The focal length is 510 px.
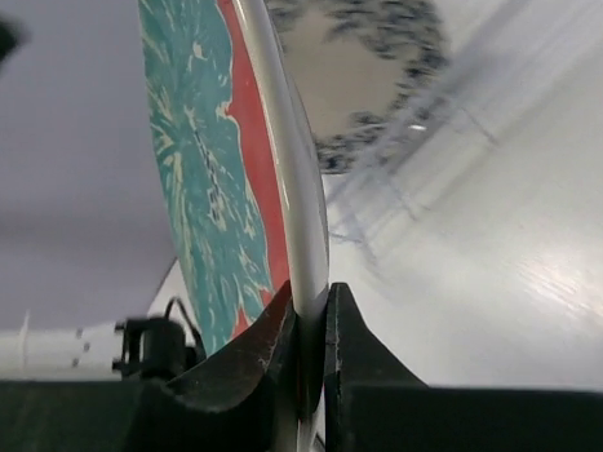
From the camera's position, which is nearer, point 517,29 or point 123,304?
point 517,29

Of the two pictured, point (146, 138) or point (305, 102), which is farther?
point (146, 138)

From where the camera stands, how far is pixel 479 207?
1.521 feet

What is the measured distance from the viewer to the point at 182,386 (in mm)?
74

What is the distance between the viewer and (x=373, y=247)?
1.822 ft

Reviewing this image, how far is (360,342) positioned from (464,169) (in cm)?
43.4

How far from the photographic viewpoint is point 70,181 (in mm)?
783

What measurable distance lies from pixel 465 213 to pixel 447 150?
81mm

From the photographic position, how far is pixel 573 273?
1.228 feet

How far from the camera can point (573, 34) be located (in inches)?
17.65

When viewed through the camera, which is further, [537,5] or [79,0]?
[79,0]

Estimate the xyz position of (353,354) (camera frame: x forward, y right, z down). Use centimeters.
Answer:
(8.9, 0.9, 2.3)

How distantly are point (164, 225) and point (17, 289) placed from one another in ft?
0.790

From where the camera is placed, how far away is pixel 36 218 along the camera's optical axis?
0.784 meters

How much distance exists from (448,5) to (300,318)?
1.934ft

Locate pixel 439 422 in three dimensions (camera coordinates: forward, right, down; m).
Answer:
(0.032, 0.009, 0.013)

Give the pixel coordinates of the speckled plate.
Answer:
(358, 65)

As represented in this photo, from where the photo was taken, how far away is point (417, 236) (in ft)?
1.674
